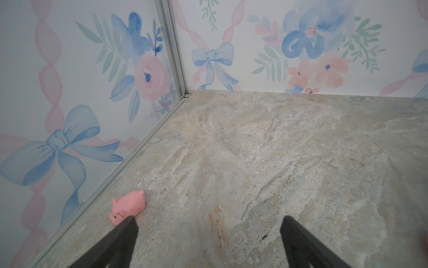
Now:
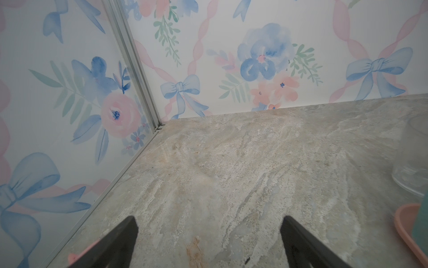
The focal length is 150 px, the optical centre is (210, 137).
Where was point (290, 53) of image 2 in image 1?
[348, 28]
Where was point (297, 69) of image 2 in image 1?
[351, 50]
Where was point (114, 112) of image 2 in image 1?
[146, 75]
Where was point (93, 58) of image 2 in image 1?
[131, 14]
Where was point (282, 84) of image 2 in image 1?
[328, 66]
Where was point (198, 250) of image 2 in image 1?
[219, 217]
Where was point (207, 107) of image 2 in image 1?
[237, 81]
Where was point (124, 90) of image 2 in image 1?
[156, 52]
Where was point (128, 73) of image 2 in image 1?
[161, 33]
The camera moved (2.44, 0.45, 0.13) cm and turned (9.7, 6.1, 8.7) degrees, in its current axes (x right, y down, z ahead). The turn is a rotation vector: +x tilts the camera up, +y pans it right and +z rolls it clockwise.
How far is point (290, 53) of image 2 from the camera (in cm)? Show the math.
In image 1: (348, 28)
Lens distortion: small, but non-square pixels can throw off triangulation
Depth by eye: about 42.7 cm
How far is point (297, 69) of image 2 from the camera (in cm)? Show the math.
In image 1: (351, 50)
Lens distortion: small, but non-square pixels can throw off triangulation
Depth by eye: about 44.2 cm
